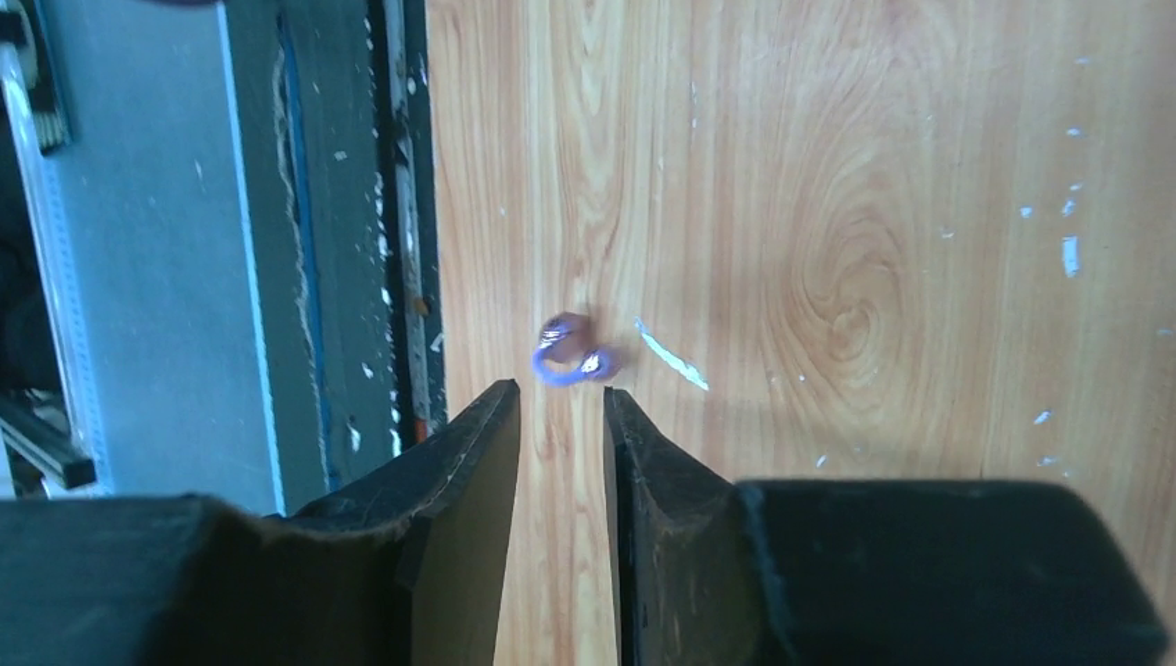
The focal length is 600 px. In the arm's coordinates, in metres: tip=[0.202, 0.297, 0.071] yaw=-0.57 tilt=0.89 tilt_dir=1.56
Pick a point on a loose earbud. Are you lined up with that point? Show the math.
Loose earbud: pixel (569, 355)
Where the gripper would land if lowered straight down: (665, 358)
Gap right in the picture ≈ -0.037 m
Gap up in the picture ≈ -0.003 m
Picture right, in the arm's axes = (cos(yaw), sin(yaw)) = (cos(-0.57), sin(-0.57)) = (0.842, -0.540)
Picture up, in the arm's axes = (-sin(yaw), cos(yaw)) = (0.540, 0.842)
Move = gap right * picture right + gap up * picture up = -0.037 * (0.842, -0.540) + (-0.003) * (0.540, 0.842) = (-0.033, 0.017) m
Goal = tip + move = (0.202, 0.297) + (-0.033, 0.017) = (0.169, 0.314) m
Distance to move = sqrt((-0.033)^2 + 0.017^2) = 0.037 m
Lined up (within 0.02 m)? 0.037 >= 0.02, so no
